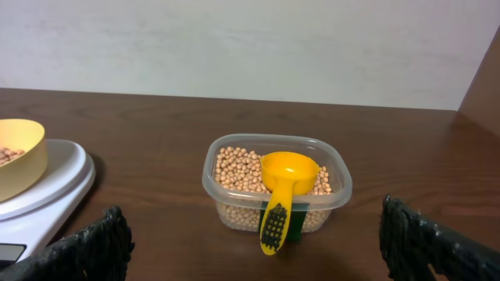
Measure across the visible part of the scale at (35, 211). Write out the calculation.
Physical size: about 5.3 cm
Opposite edges: (21, 193), (61, 223)
Apparent size = sqrt((61 - 21)^2 + (223 - 193)^2) = 50 px
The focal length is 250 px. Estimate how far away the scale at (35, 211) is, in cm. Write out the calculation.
Distance = focal length * physical size / apparent size = 250 * 5.3 / 50 = 26.5 cm
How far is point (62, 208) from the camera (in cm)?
27.8
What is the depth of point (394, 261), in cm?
7.8
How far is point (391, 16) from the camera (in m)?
0.525
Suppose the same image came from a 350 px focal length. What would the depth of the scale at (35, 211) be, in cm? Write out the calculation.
Distance = focal length * physical size / apparent size = 350 * 5.3 / 50 = 37.1 cm
